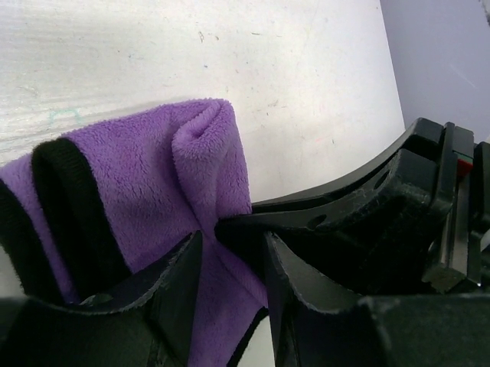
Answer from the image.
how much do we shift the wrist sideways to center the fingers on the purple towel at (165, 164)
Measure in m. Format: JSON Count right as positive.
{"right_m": -0.032}
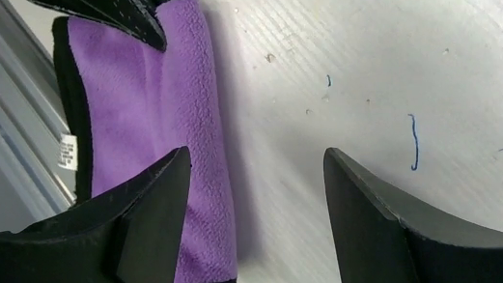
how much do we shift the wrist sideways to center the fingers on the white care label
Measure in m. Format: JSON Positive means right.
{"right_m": -0.120}
